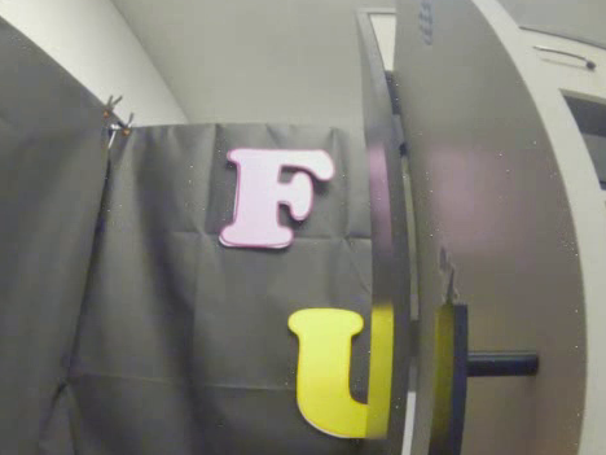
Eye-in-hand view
**How far from the camera would you say the surface at 308,31 is? A rough figure will do. Tell me briefly.**
About 212 cm.

**Between the surface at 269,65 and the surface at 140,243, what's the distance? A rough figure will do. Tell me briefly.**
Straight line: 186 cm.

**What's the 3D distance the surface at 308,31 to the surface at 281,254? A rough figure will do. Tell me briefly.**
175 cm

**If I drew a straight line from the surface at 150,14 to the surface at 290,148, how long would it be? A rough figure will do. Tell me briefly.**
About 158 cm.

